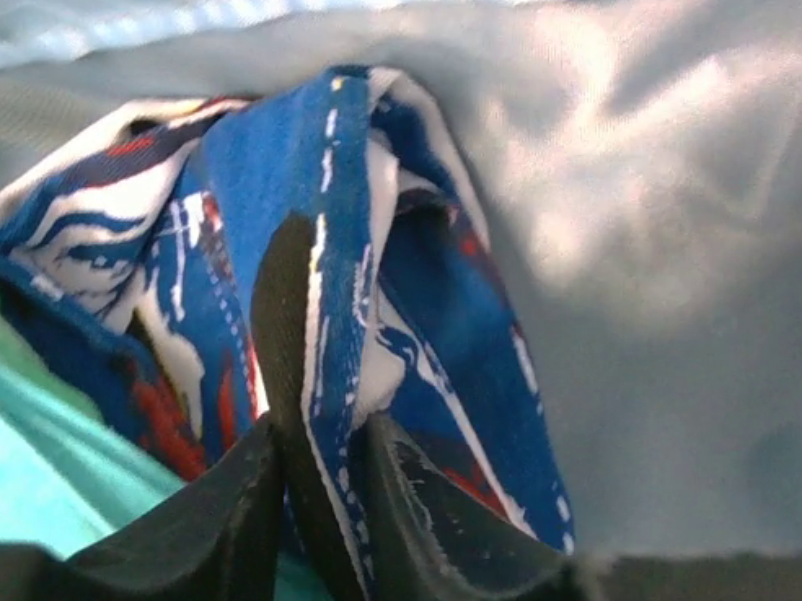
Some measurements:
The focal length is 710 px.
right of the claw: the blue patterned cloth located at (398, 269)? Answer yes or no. yes
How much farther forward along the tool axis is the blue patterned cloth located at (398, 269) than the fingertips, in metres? It's 0.024 metres.
